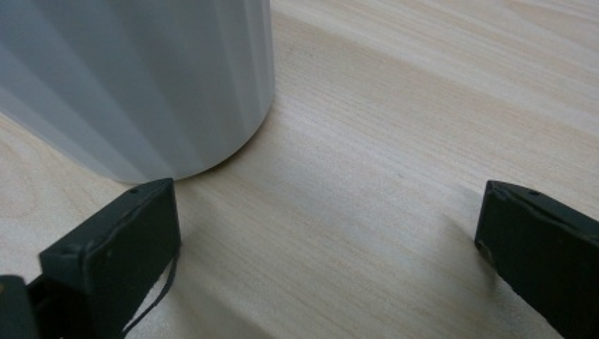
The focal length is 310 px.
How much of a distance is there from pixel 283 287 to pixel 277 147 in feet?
0.16

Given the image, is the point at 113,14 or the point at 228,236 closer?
the point at 113,14

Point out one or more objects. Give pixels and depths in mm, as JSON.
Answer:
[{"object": "mug", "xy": [140, 78], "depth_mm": 62}]

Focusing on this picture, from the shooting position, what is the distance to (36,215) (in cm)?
10.3

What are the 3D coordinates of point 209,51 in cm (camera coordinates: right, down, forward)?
(-2.0, -2.6, 6.9)

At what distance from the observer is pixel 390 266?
95mm

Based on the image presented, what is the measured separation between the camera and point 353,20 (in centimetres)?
14.7

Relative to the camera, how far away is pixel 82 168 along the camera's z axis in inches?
4.36

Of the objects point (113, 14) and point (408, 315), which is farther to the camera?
point (408, 315)

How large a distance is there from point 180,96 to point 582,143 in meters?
0.14

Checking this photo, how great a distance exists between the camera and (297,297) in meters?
0.09

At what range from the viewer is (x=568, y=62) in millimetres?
134

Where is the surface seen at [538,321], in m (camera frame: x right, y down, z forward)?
(0.069, 0.044, 0.088)

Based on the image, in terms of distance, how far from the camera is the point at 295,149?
0.374ft

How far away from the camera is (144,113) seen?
7.1 centimetres

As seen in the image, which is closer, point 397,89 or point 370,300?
point 370,300

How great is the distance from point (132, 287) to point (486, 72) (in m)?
0.15

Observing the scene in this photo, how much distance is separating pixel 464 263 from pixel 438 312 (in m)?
0.02
